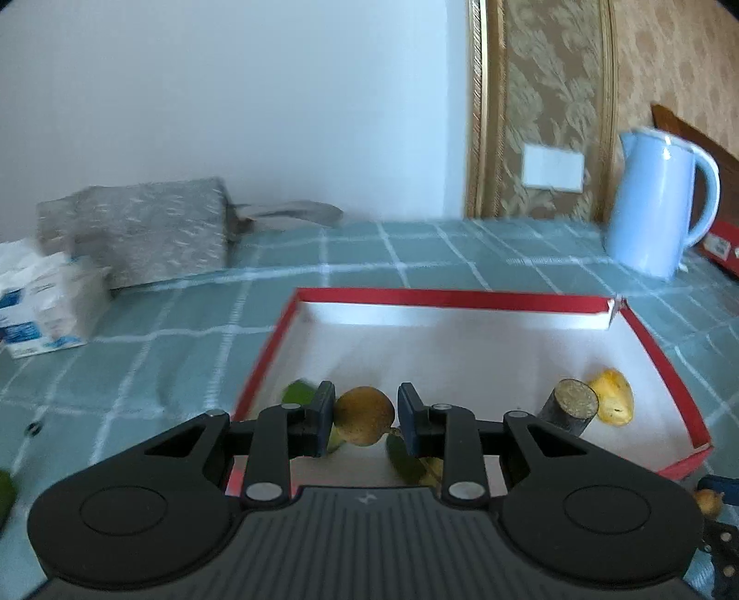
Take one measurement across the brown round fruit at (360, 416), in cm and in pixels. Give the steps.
Physical size ≈ 2.5 cm
Edges: (341, 436), (384, 394)
Size in pixels = sqrt((384 - 341)^2 + (436 - 394)^2) = 60 px
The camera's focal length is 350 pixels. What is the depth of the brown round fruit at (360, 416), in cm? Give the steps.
Distance from the camera = focal length * physical size / size in pixels = 350 * 2.5 / 60 = 14.6 cm
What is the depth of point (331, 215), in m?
0.542
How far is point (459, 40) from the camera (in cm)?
50.2
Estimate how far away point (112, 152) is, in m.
0.538
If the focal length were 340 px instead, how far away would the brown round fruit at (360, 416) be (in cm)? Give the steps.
Distance from the camera = focal length * physical size / size in pixels = 340 * 2.5 / 60 = 14.2 cm
